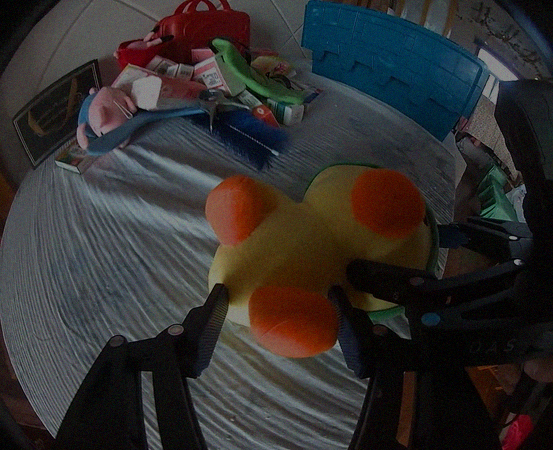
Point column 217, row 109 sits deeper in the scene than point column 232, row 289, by 6.6 inches.
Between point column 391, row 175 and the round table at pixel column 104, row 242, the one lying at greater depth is the round table at pixel column 104, row 242.
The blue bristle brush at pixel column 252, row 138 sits 10.7 inches from the camera.
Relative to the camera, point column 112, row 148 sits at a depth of 7.2 inches.
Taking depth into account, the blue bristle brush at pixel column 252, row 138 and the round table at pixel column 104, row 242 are 9.1 inches apart.
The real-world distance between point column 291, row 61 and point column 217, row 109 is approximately 28.1 inches.
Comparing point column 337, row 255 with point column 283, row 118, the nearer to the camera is point column 337, row 255.
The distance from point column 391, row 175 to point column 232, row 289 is 4.3 inches.
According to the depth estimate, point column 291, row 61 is 27.4 inches from the camera.
